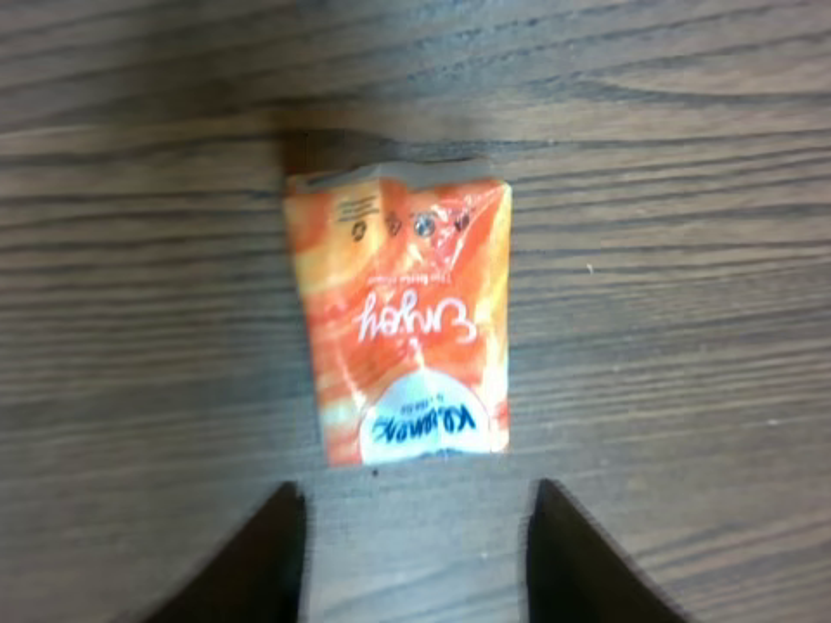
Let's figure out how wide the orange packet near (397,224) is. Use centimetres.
The orange packet near (397,224): about 4.7 cm.
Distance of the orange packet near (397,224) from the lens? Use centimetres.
Maybe 12.2 cm.
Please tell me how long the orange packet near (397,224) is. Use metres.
Roughly 0.075 m.
